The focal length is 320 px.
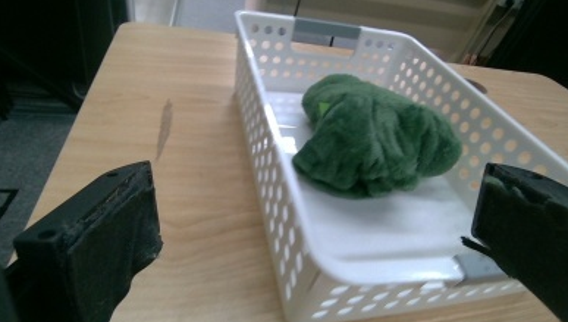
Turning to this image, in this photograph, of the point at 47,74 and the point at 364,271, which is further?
the point at 47,74

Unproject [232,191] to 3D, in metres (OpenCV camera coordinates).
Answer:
(-0.040, 0.024, 0.248)

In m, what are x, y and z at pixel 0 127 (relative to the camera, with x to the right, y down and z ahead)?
(-0.998, -0.119, 1.101)

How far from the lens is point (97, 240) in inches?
2.43

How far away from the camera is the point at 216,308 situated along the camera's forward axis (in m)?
0.180

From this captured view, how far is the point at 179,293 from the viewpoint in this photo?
0.595ft

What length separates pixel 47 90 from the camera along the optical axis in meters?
1.151

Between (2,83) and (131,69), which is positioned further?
(2,83)

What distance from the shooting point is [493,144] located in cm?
26.9

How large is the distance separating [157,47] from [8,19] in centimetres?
104.0

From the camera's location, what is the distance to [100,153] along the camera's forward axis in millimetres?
248

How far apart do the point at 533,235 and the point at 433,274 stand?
6.8 centimetres

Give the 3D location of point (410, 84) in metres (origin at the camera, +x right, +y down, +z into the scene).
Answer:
(0.144, -0.087, 0.365)

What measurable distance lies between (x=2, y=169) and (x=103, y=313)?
123.9 centimetres

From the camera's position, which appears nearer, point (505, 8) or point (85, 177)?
point (85, 177)

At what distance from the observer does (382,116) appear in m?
0.251

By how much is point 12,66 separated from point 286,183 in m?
1.366

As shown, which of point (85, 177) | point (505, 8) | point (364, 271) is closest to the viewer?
point (364, 271)

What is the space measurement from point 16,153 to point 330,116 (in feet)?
3.944

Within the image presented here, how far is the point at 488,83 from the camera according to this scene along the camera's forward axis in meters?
0.558

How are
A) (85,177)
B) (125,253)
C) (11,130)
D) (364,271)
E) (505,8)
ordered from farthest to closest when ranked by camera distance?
(505,8), (11,130), (85,177), (364,271), (125,253)

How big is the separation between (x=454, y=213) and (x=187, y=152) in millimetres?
239

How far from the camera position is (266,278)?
0.200 meters
